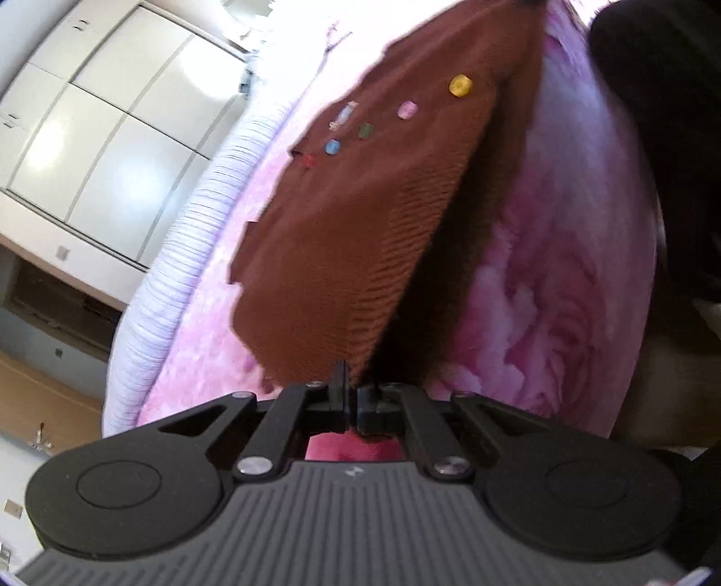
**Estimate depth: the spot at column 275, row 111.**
84.2 centimeters

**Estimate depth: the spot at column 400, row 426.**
9.4 centimeters

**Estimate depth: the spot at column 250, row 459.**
6.2 centimeters

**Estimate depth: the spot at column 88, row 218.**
153.8 centimeters

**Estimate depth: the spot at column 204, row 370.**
41.0 centimeters

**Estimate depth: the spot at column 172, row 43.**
152.1 centimeters

